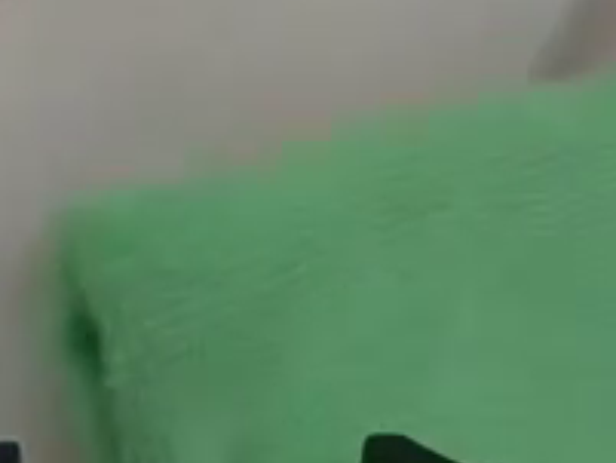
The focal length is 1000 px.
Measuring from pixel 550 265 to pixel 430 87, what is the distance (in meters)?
0.037

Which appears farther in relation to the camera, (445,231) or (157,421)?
(445,231)

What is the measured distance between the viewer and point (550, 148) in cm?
17.9

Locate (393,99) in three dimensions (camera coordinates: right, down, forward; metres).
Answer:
(0.014, -0.022, 0.180)

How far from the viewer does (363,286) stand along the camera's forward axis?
15.2 centimetres

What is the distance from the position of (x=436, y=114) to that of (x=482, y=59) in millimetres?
31

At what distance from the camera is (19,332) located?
13.0cm

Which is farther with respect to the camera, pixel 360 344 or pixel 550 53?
pixel 550 53

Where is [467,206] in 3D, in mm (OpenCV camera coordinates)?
(24, -4, 166)

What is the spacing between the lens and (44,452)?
0.129 meters

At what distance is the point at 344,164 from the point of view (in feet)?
0.507

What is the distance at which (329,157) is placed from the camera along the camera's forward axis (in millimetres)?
153

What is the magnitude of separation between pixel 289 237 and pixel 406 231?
0.021m

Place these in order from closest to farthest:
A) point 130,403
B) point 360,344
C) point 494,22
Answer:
point 130,403 < point 360,344 < point 494,22

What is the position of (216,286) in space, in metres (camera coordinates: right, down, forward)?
(-0.013, 0.008, 0.137)

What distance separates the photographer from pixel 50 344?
13.3cm

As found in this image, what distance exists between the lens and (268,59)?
0.165 metres

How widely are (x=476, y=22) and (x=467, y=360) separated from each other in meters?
0.067

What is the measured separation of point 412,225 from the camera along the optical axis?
159mm

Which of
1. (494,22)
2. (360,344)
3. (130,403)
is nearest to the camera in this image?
(130,403)

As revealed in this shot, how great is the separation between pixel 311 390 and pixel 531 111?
6.5 cm

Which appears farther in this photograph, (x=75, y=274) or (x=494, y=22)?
(x=494, y=22)

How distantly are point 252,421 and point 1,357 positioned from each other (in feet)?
0.117
